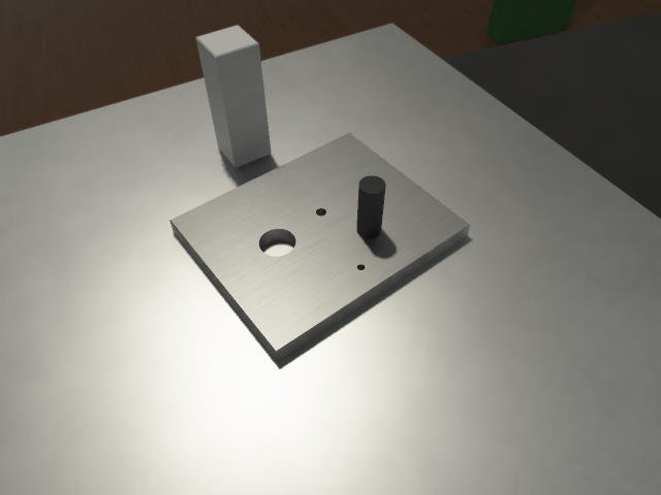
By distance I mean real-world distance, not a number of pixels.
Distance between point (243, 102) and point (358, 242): 12.4cm
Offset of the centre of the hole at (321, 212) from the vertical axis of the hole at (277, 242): 3.7cm
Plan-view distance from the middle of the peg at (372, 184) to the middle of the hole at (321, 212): 3.4cm
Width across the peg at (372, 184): 1.6cm
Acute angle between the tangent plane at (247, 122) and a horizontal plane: 90 degrees
